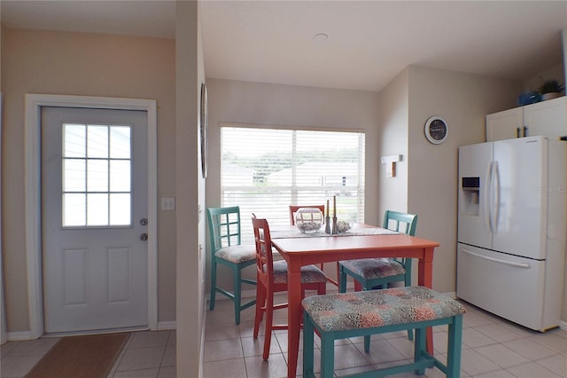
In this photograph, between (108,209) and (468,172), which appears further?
(468,172)

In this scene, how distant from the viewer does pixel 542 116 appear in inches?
104

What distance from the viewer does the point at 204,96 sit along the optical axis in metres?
2.26

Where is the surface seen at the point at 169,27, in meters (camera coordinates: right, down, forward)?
(-0.93, -1.31, 2.27)

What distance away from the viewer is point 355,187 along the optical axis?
11.8 ft

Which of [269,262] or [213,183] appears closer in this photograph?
[269,262]

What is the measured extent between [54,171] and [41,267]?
80 cm

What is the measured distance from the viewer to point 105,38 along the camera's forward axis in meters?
2.35

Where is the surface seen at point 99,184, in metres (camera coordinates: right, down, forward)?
(-1.60, -0.04, 2.42)

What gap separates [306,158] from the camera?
347cm

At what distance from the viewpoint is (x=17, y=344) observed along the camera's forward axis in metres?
2.22

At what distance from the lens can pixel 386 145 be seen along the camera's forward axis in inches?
135

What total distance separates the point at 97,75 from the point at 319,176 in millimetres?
2452

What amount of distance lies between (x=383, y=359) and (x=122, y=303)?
2.21 m

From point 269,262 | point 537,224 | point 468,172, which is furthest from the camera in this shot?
point 468,172

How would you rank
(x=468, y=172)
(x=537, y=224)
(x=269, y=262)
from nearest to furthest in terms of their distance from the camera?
(x=269, y=262) → (x=537, y=224) → (x=468, y=172)

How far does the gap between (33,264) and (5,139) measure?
1.02m

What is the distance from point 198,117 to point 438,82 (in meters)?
2.76

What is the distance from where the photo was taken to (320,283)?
2289 mm

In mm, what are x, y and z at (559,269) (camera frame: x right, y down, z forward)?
(2464, 716, 2492)

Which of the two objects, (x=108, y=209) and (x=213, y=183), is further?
(x=213, y=183)

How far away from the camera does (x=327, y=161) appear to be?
3.54 m

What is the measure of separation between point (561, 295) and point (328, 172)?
8.13 ft
